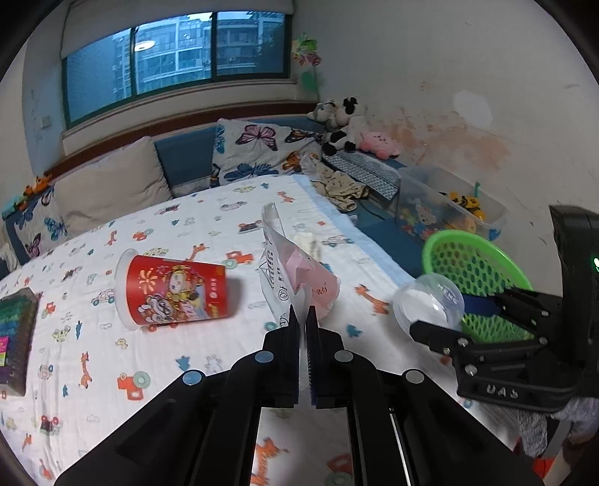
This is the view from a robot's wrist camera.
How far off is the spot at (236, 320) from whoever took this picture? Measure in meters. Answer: 0.241 metres from the camera.
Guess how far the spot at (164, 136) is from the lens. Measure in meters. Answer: 0.978 metres, roughly.
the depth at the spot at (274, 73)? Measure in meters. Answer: Approximately 1.576 metres.
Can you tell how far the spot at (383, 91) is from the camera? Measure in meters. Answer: Somewhere near 0.971 metres.
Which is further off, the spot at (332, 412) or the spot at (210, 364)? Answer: I think the spot at (210, 364).
